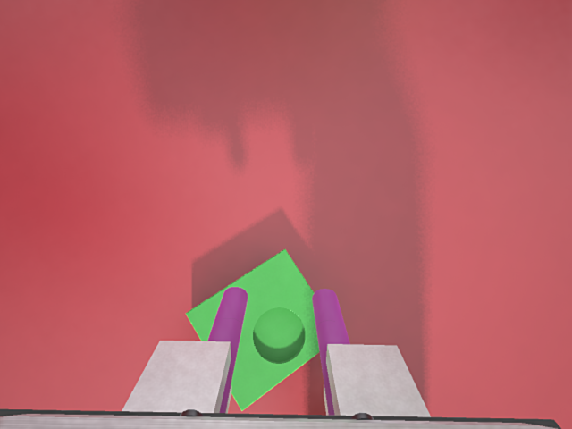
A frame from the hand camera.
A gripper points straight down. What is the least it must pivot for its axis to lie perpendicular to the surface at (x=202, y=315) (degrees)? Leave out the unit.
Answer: 0
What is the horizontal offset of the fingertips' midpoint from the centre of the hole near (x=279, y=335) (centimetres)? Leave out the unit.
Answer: 1.9
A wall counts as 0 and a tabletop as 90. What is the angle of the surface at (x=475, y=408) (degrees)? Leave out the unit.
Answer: 90
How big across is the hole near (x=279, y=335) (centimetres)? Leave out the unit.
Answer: 2.7
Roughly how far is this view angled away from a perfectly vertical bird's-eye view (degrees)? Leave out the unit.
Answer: 16
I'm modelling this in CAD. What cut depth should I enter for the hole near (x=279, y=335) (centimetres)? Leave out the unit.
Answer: 0.5
